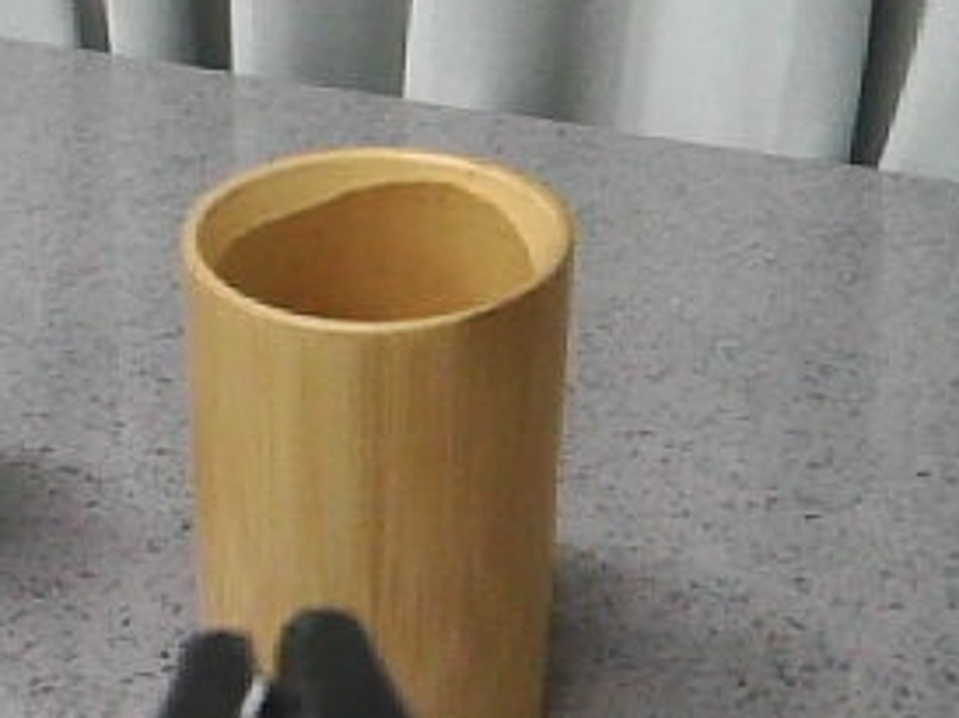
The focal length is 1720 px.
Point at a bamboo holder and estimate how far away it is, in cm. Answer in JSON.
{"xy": [379, 288], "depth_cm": 39.5}
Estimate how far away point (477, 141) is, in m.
0.71
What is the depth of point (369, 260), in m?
0.39
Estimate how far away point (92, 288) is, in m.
0.60
